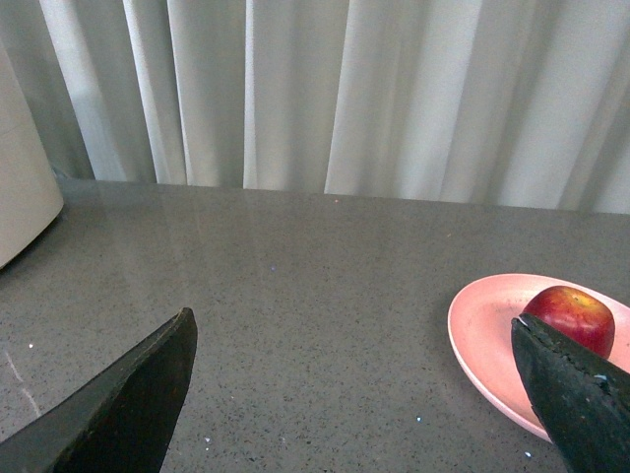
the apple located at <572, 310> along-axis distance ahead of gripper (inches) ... 7.9
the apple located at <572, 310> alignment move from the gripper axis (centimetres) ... right by 22.8, down by 16.3
